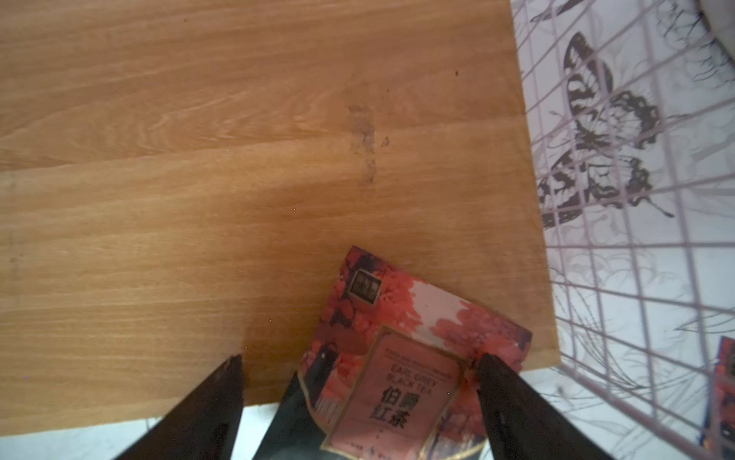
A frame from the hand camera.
**Question:** Vertically, in the tool's frame, how far is it from the tool tip's line to the bottom board at (238, 179) in m?
**Answer:** up by 0.058 m

**Question:** How much left-right adjustment before the fingers are lined up with the bottom board at (238, 179) in m?
**Answer:** left by 0.048 m

**Question:** Along the approach axis only, how far from the fingertips to the bottom board at (238, 179) in m?
**Answer:** approx. 0.034 m

